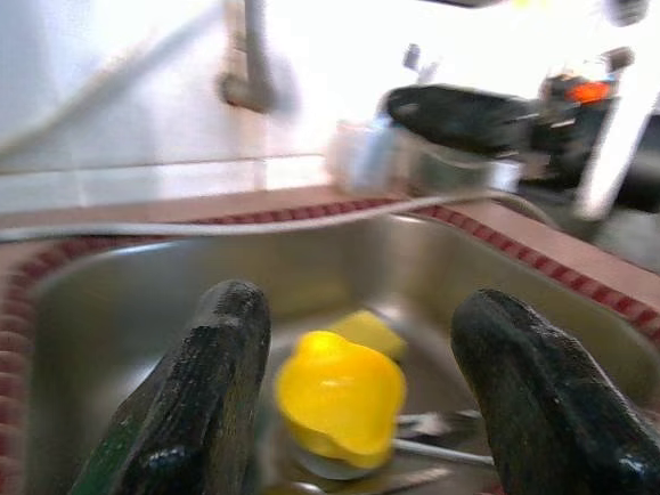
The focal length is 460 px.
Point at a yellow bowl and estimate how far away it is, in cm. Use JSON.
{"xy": [341, 392], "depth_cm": 38.8}
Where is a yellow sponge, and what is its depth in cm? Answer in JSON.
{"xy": [361, 327], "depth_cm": 51.0}
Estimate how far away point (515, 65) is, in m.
0.52
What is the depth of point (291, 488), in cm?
35.4
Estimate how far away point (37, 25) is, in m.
0.36
